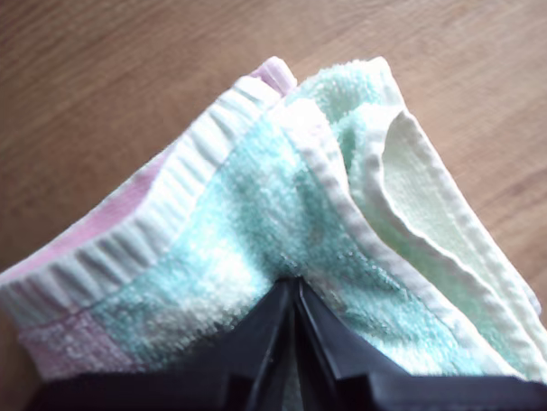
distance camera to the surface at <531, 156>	152 mm
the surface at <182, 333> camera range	113 mm
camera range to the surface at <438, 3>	149 mm
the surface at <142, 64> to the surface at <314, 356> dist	109 mm
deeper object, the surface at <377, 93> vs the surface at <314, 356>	the surface at <377, 93>
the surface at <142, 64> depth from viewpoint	140 mm
